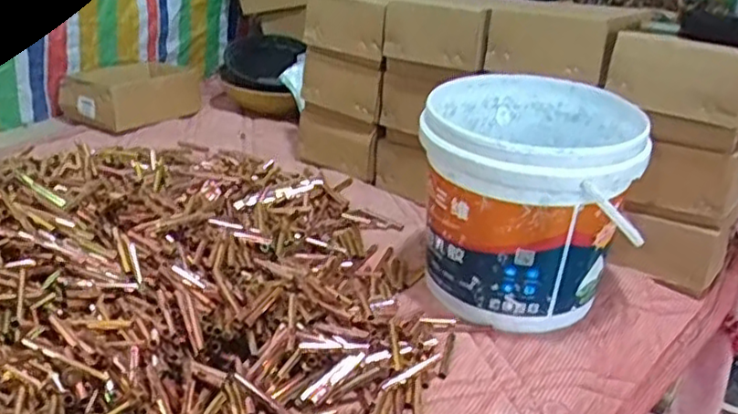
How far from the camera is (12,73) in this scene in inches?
39.92

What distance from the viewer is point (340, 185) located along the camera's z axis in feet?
2.896

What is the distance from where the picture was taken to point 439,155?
24.03 inches

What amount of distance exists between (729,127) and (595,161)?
0.211 metres

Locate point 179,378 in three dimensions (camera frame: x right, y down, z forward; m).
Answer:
(-0.143, 0.130, 0.510)

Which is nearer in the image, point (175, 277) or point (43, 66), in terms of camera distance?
point (175, 277)

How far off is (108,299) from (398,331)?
0.844ft

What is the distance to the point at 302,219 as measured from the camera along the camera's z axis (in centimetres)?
77.3

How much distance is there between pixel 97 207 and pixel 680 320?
2.055ft

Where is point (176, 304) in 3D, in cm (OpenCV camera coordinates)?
(-16.3, 8.2, 57.3)

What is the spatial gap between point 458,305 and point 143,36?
0.772 meters

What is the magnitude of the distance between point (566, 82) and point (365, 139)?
0.287 meters

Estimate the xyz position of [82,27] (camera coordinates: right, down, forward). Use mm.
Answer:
(-445, -279, 1052)

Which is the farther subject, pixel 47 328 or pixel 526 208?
pixel 526 208

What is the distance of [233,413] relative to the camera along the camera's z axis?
0.513 meters

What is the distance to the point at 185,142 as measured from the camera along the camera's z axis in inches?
40.23

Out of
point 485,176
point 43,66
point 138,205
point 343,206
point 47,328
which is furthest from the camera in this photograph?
point 43,66

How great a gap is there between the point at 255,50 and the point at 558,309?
74.6cm

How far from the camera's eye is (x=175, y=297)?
582 millimetres

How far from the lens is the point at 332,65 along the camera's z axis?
0.887 metres

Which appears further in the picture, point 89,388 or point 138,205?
point 138,205

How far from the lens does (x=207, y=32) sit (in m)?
1.264

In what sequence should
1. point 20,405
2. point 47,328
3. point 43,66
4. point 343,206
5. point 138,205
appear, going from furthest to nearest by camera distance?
point 43,66
point 343,206
point 138,205
point 47,328
point 20,405
